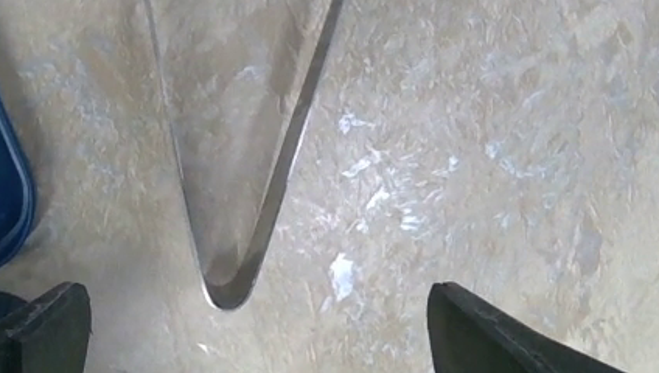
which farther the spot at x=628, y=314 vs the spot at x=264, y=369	The spot at x=628, y=314.
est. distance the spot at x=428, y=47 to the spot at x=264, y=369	12.0 cm.
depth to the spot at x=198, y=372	22.0 cm.
